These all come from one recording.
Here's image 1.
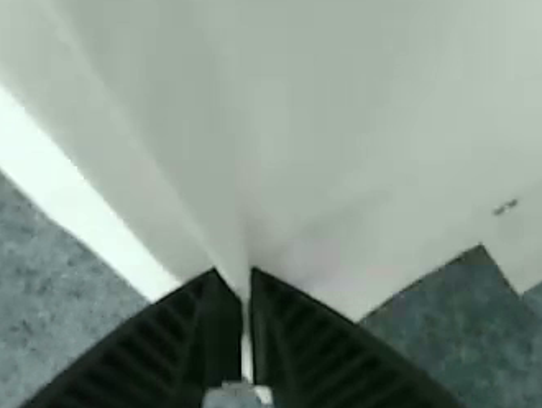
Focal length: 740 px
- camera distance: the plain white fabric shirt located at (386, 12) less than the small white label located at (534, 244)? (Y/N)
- Y.
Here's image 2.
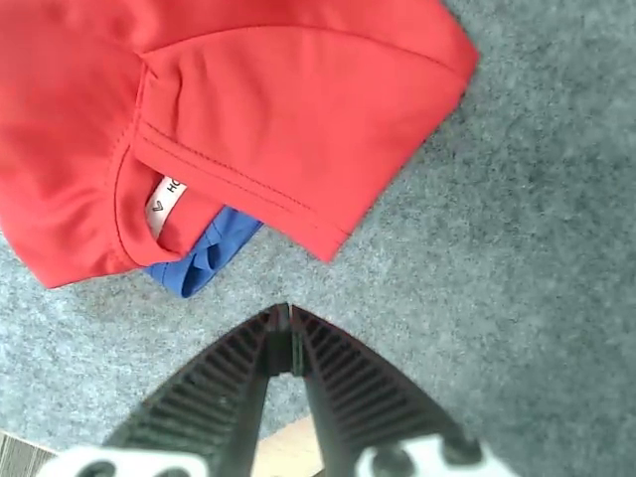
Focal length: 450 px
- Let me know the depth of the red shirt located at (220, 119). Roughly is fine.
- Relative to the camera, the red shirt located at (220, 119) sits at a depth of 173 millimetres.
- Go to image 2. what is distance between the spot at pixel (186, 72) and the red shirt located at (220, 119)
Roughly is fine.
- The spot at pixel (186, 72) and the red shirt located at (220, 119) sit about 23 millimetres from each other.
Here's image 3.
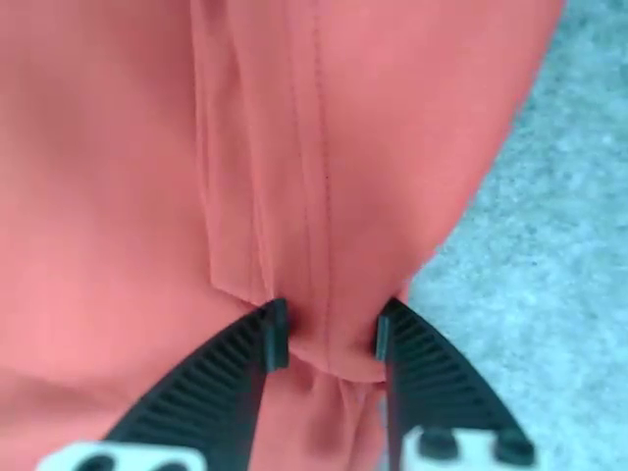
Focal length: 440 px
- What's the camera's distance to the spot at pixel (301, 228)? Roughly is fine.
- The range from the camera to the spot at pixel (301, 228) is 123 millimetres.
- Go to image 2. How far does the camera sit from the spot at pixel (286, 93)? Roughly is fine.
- The distance from the camera to the spot at pixel (286, 93) comes out to 179 millimetres.
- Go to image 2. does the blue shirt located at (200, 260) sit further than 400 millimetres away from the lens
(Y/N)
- N.
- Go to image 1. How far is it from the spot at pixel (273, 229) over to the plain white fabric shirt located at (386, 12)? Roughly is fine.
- As the crow flies, the spot at pixel (273, 229) to the plain white fabric shirt located at (386, 12) is 54 millimetres.
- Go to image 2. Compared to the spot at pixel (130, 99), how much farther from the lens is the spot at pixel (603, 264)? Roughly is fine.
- The depth gap between the spot at pixel (130, 99) and the farther spot at pixel (603, 264) is 54 millimetres.
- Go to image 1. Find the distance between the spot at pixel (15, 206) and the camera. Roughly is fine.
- The distance from the camera to the spot at pixel (15, 206) comes out to 171 millimetres.
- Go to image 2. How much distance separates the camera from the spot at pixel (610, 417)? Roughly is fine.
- The range from the camera to the spot at pixel (610, 417) is 225 millimetres.
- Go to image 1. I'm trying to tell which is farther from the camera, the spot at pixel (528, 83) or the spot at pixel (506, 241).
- Between the spot at pixel (528, 83) and the spot at pixel (506, 241), the object deeper in the scene is the spot at pixel (506, 241).
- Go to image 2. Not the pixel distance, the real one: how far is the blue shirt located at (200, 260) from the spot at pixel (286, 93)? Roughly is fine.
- The real-world distance between the blue shirt located at (200, 260) and the spot at pixel (286, 93) is approximately 88 millimetres.
